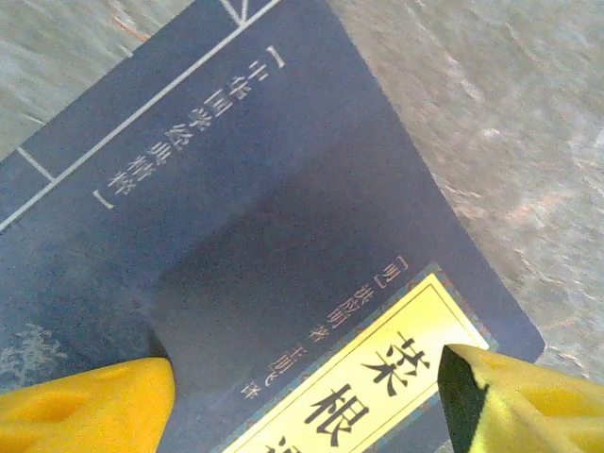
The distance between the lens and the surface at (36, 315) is 0.085 metres.
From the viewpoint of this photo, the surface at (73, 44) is 0.075 metres away.
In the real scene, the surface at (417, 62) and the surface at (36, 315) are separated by 0.111 metres, point to point.
